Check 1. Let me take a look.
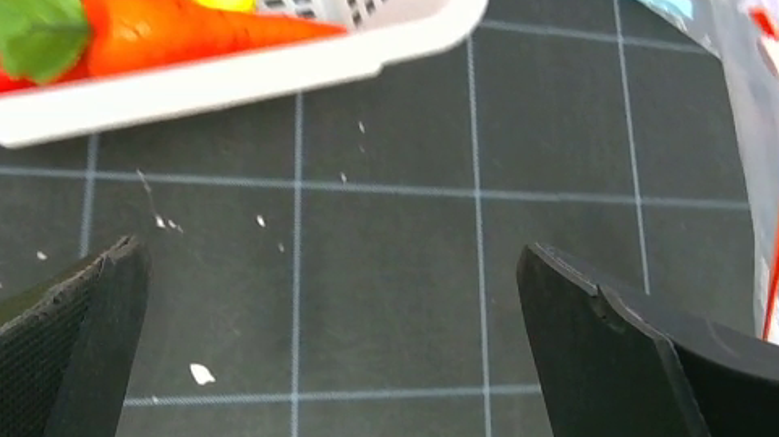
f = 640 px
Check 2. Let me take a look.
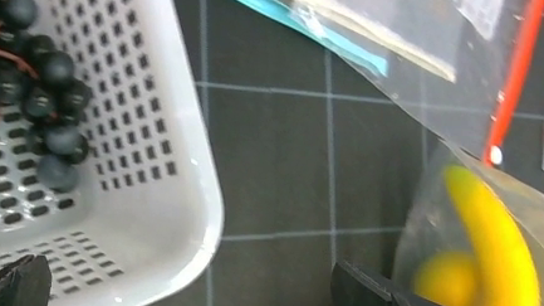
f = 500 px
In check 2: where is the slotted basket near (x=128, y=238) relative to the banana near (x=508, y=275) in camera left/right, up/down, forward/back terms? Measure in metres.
0.251 m left; 0.031 m up; 0.087 m back.
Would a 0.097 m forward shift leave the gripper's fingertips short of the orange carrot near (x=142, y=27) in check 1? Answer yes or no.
Yes.
